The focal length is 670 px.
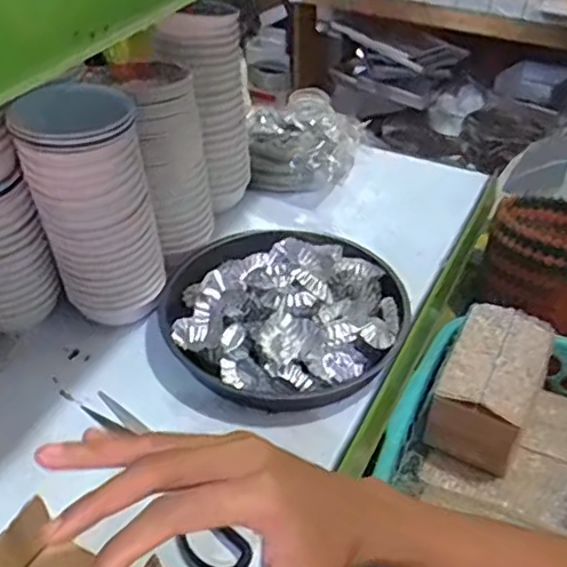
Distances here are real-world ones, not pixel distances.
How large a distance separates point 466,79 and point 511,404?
79.69 inches

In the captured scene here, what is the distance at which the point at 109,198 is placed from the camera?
0.54 metres

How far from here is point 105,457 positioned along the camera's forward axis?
299 millimetres

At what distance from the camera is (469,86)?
2.40 metres

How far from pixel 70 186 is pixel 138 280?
0.11m

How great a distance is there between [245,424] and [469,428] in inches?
8.78

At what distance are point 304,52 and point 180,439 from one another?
231.2 cm

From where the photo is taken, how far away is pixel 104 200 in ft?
1.76

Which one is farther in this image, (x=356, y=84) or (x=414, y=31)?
(x=356, y=84)

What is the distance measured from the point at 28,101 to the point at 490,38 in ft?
6.54

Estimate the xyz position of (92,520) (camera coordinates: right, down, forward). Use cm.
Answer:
(-8.3, 10.3, 28.6)

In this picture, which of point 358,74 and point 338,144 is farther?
point 358,74

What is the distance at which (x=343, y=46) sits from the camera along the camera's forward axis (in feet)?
7.86

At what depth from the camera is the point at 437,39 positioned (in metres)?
2.19

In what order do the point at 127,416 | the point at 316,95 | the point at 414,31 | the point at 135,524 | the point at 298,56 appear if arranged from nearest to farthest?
the point at 135,524 → the point at 127,416 → the point at 316,95 → the point at 414,31 → the point at 298,56

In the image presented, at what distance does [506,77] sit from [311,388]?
210.4cm

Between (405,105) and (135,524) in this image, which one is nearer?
(135,524)

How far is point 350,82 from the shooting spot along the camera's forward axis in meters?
2.48

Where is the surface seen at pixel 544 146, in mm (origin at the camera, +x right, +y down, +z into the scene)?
(500, -261, 1293)

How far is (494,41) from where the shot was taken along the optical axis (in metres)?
2.22

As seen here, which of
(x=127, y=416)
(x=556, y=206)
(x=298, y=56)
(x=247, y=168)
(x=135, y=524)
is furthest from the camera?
(x=298, y=56)

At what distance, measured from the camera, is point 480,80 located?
2389 mm

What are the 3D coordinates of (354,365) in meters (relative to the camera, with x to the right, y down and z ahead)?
(0.059, 0.067, 0.548)
